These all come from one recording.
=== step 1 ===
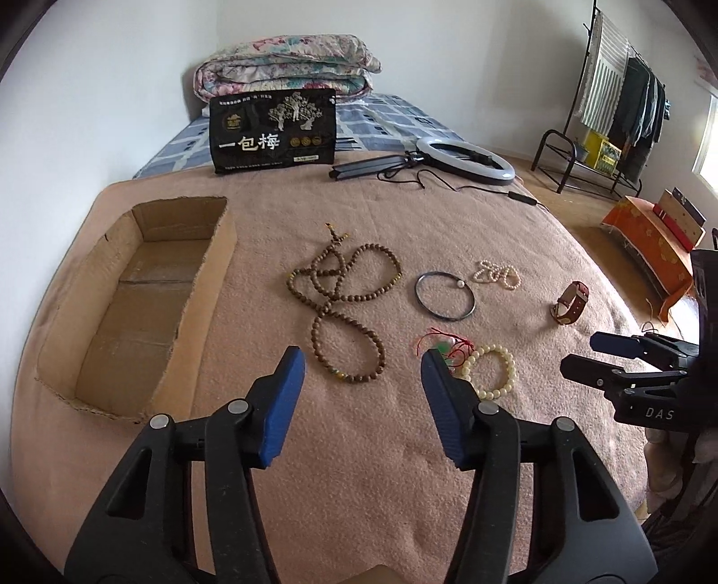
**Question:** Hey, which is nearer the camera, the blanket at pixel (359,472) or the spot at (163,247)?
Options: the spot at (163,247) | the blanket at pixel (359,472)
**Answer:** the blanket at pixel (359,472)

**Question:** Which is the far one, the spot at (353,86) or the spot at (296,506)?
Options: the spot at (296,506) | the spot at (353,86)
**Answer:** the spot at (353,86)

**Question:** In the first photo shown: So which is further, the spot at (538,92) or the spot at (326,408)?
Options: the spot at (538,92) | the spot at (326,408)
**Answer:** the spot at (538,92)

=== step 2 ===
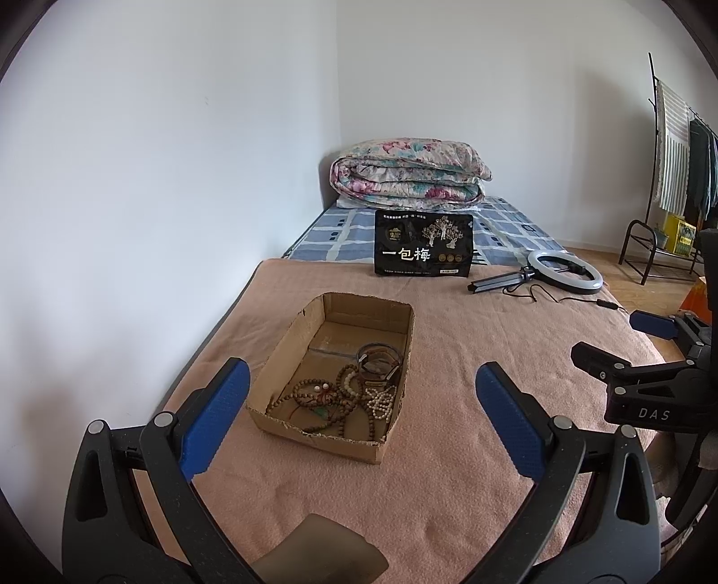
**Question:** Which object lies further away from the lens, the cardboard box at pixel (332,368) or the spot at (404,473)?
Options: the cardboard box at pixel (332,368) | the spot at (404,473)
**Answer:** the cardboard box at pixel (332,368)

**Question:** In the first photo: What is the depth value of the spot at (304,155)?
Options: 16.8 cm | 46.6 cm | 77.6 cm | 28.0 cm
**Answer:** 46.6 cm

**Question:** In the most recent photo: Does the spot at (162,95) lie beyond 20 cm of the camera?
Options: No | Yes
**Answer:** Yes

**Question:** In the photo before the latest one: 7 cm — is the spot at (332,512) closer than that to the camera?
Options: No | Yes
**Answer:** No

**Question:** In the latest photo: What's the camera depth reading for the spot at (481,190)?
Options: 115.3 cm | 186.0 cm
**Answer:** 115.3 cm

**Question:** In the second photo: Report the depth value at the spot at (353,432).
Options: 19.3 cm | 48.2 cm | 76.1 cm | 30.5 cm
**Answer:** 30.5 cm

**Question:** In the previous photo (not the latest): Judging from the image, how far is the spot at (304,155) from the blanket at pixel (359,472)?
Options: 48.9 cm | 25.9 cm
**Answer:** 48.9 cm

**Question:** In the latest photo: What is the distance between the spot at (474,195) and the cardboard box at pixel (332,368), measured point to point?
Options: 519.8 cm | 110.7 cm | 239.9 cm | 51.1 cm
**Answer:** 110.7 cm

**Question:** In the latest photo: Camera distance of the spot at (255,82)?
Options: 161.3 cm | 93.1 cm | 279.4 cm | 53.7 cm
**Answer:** 53.7 cm

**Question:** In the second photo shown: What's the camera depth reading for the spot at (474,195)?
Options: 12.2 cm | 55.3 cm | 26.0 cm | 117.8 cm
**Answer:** 117.8 cm

